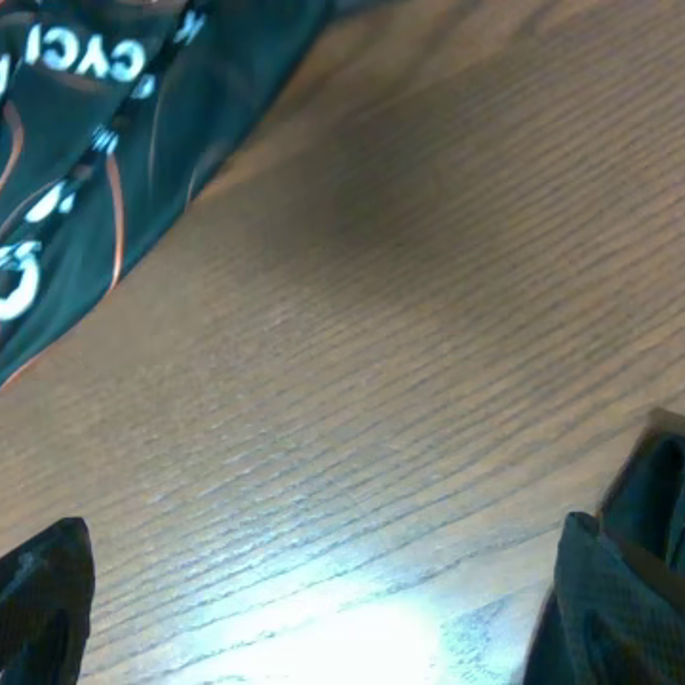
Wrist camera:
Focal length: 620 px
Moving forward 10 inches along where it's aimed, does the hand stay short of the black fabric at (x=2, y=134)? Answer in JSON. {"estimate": false}
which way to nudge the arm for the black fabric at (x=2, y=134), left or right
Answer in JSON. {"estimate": "left"}
